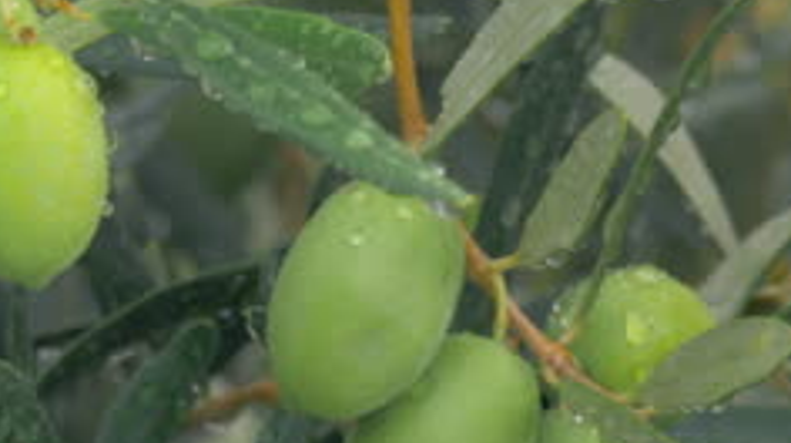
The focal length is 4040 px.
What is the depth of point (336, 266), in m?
0.392
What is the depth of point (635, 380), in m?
0.421
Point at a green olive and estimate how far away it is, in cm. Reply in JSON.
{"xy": [18, 159], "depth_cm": 36.6}
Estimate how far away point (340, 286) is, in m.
0.391
